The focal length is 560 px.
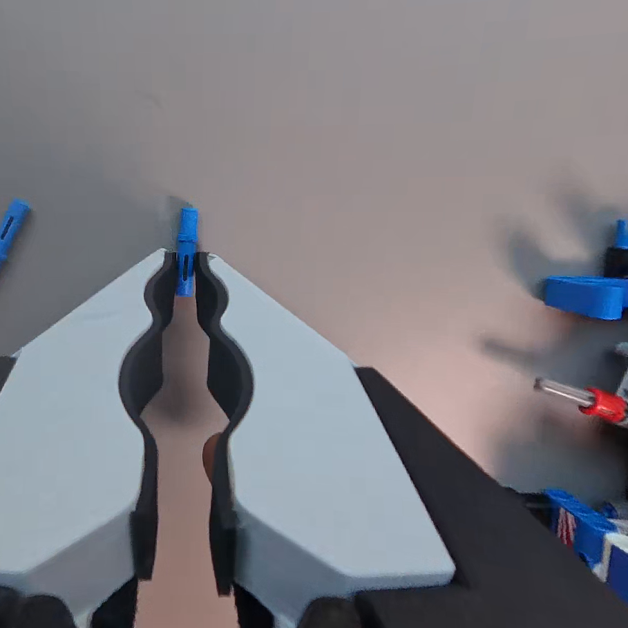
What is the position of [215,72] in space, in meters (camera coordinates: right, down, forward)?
(-0.028, -0.064, 0.144)

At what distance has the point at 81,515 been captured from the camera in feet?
0.21

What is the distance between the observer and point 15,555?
5.9 centimetres

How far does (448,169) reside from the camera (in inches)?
6.47

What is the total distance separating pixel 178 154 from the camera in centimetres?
14.5

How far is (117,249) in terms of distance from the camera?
145 millimetres

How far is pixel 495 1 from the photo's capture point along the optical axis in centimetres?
15.9

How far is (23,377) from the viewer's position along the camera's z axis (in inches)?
3.26

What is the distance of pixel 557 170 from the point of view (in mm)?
172

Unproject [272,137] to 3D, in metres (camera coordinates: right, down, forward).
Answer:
(-0.014, -0.048, 0.151)

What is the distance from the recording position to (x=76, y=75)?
0.441 feet
